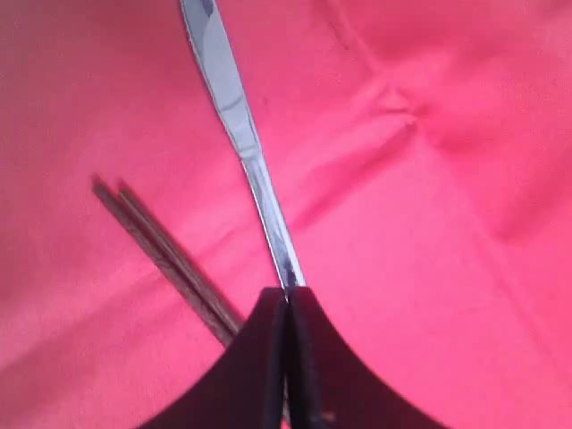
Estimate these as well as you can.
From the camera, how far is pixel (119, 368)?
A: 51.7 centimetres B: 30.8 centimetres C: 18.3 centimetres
C
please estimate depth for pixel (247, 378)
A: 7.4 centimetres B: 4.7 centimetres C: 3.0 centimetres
A
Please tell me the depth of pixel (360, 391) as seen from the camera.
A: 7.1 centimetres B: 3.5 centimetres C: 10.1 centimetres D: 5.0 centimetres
A
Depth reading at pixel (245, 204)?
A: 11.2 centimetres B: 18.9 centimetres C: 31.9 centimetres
B
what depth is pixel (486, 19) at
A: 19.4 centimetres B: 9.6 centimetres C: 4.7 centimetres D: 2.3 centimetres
A
